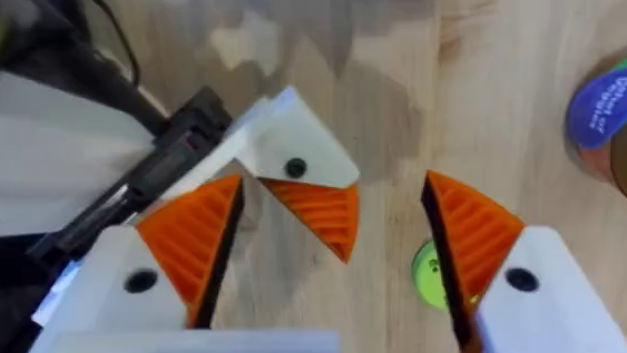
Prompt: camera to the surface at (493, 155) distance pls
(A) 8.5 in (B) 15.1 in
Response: (B) 15.1 in

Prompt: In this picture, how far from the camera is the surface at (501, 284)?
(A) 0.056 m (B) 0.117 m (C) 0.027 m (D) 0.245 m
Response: (B) 0.117 m

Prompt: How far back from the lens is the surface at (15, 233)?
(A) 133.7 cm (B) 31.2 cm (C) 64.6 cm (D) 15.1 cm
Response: (D) 15.1 cm

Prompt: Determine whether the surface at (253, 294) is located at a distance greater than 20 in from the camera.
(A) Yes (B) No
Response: (B) No

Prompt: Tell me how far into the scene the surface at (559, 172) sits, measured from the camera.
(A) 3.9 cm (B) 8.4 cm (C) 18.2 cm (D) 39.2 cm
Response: (D) 39.2 cm

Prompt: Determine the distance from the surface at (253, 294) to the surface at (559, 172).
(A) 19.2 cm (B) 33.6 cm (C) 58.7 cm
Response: (B) 33.6 cm

